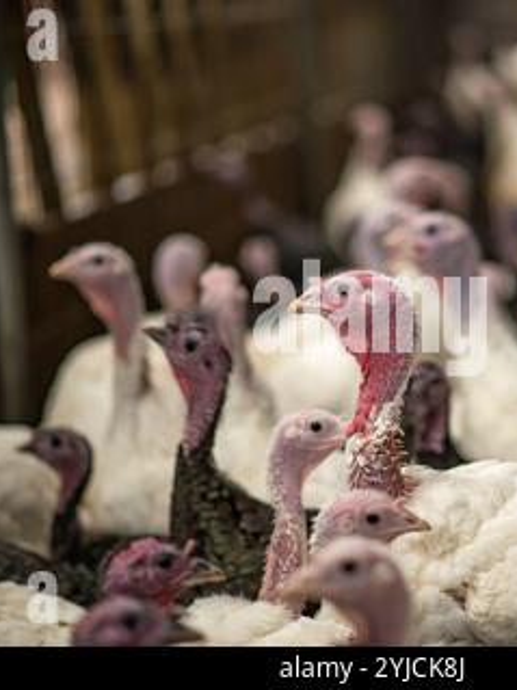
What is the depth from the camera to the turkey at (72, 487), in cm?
361.5
